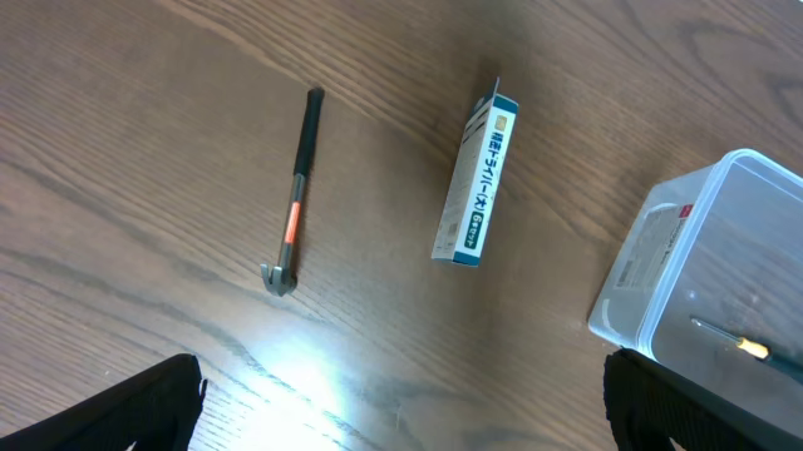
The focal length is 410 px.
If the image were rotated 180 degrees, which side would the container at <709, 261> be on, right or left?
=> left
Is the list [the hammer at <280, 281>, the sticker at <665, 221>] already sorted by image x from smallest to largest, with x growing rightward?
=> yes
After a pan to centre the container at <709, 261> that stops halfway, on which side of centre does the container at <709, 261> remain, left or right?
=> right
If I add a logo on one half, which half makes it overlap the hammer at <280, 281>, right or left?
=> left
